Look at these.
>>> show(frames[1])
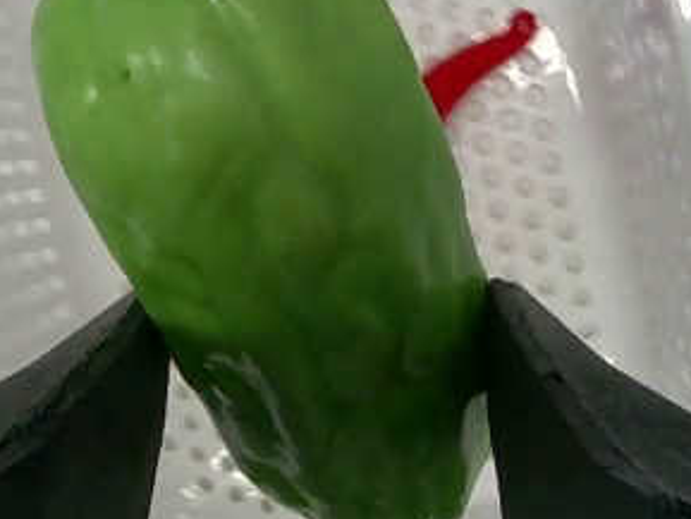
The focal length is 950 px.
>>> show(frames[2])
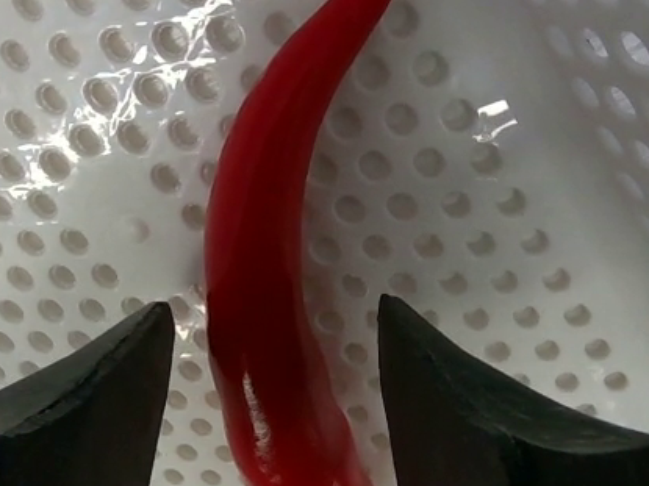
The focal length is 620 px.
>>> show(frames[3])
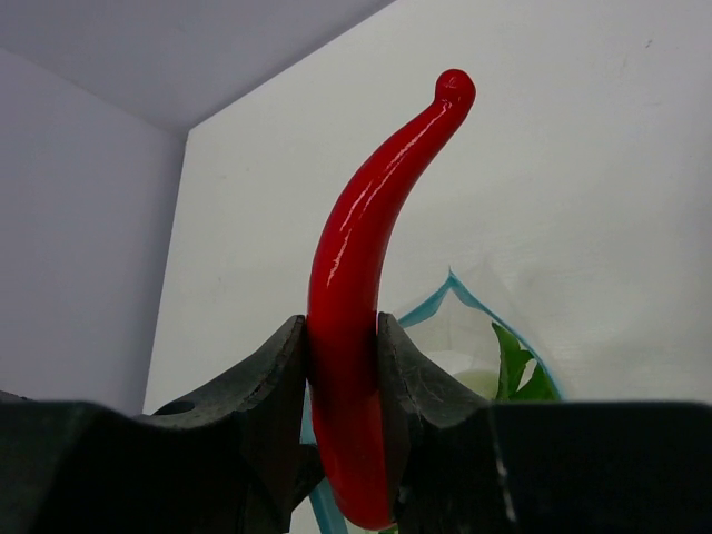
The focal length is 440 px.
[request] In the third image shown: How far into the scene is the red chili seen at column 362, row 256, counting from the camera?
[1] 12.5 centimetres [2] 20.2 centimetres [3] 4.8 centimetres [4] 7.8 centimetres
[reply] 1
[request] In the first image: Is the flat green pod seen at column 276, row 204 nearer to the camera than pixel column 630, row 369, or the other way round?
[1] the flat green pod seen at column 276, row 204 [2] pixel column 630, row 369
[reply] 1
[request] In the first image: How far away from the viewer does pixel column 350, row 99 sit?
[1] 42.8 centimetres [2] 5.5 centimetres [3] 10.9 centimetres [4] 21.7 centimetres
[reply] 3
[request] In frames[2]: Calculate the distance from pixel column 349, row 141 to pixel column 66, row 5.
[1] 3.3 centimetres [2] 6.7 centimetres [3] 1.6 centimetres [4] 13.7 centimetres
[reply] 2
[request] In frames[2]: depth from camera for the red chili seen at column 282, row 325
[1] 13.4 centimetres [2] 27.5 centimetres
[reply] 1
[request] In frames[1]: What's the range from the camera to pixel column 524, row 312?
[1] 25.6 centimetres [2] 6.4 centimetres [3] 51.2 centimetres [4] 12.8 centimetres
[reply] 4
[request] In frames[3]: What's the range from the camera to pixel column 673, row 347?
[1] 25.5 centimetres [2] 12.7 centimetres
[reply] 1
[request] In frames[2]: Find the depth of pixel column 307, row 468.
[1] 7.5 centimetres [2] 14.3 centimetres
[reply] 2
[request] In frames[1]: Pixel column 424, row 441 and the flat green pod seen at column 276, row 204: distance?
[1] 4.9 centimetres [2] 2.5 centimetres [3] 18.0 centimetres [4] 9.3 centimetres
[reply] 1
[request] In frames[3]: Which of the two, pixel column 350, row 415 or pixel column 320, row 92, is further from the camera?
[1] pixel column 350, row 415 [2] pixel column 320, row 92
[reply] 2
